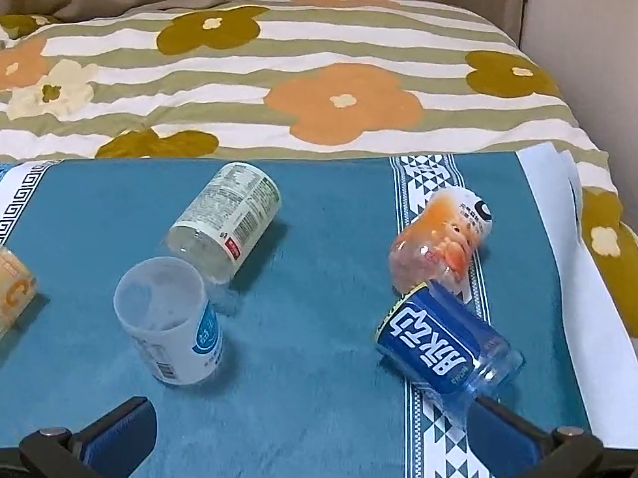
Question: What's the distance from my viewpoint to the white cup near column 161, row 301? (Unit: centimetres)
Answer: 29.6 centimetres

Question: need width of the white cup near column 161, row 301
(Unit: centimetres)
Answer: 5.2 centimetres

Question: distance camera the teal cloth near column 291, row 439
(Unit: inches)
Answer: 12.3 inches

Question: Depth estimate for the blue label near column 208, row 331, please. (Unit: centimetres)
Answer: 30.4 centimetres

